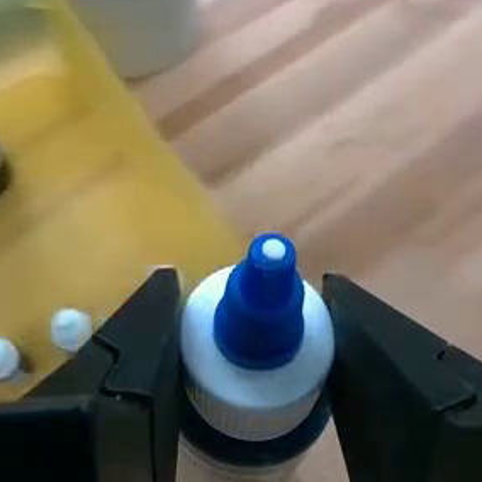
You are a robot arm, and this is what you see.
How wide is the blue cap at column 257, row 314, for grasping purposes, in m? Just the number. 0.012
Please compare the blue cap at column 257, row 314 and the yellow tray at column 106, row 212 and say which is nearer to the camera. blue cap
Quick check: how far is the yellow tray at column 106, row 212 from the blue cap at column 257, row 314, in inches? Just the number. 9.6
